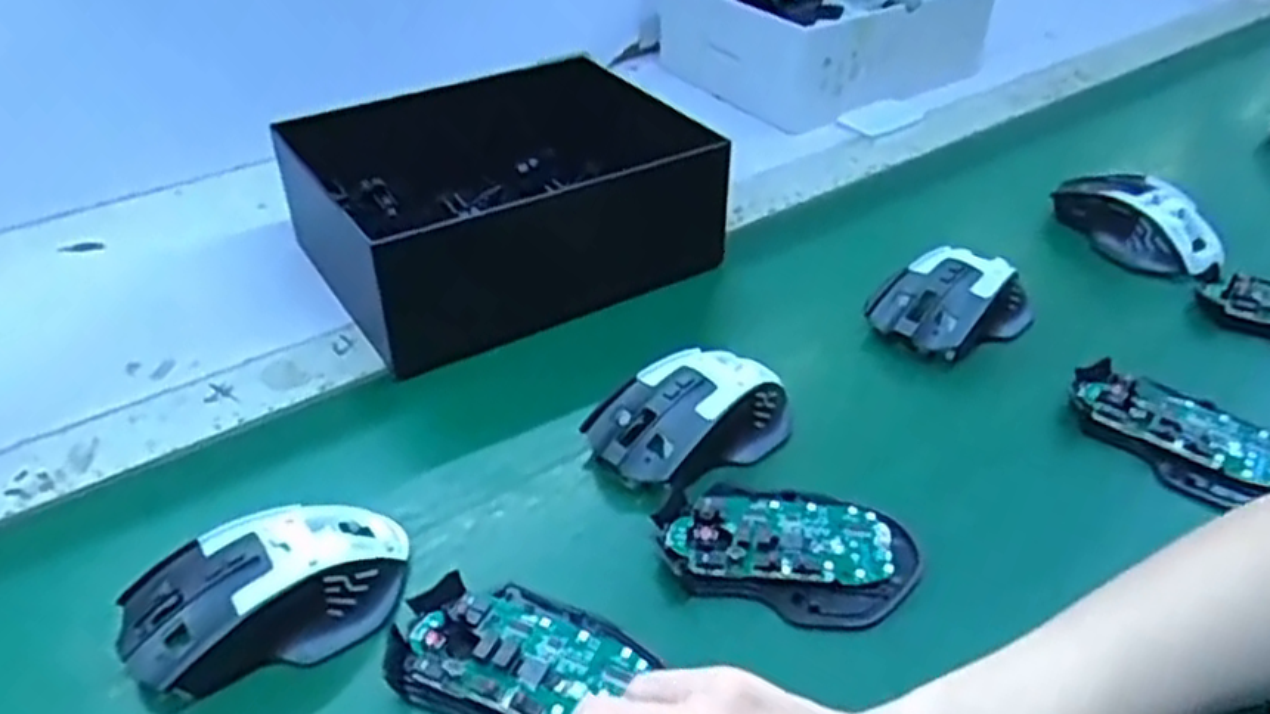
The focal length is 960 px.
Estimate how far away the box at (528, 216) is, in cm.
61.4
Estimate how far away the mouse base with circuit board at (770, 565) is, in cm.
43.1
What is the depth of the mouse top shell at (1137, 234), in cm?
64.1
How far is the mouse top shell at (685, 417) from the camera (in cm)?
48.2
